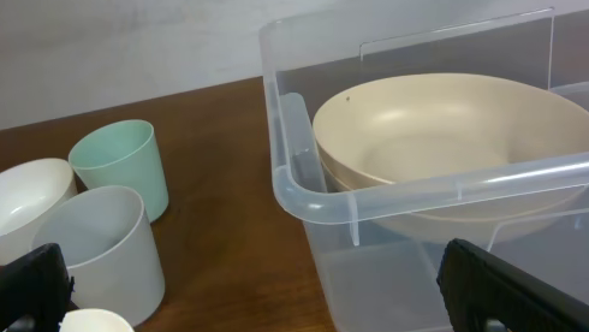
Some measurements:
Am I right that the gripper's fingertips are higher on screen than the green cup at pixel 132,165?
No.
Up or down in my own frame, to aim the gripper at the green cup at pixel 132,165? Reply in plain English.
To aim directly at the green cup at pixel 132,165, the end effector must shift, in its own frame, down.
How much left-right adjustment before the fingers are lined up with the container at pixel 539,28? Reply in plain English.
Relative to the jaws, the side-to-side position of the container at pixel 539,28 is 11.1 inches right.
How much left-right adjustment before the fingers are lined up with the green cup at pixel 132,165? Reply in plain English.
Relative to the jaws, the side-to-side position of the green cup at pixel 132,165 is 4.2 inches left.
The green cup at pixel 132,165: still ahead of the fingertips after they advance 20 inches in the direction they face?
no
